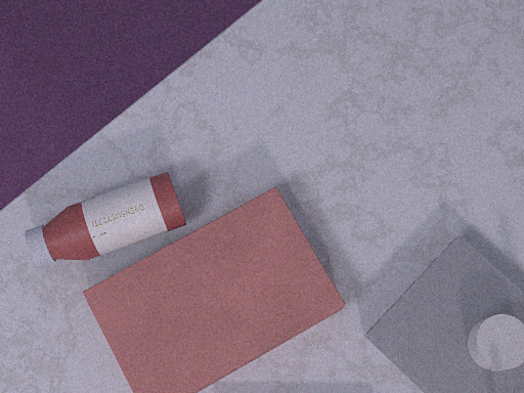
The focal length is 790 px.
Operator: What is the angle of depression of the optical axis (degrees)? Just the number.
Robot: 75
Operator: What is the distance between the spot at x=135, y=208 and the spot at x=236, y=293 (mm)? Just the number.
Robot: 98
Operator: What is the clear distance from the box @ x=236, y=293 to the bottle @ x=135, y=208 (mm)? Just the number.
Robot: 10
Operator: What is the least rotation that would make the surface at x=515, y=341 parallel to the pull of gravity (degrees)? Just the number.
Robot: 90
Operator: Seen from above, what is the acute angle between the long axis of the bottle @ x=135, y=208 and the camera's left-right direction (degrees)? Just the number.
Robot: 20
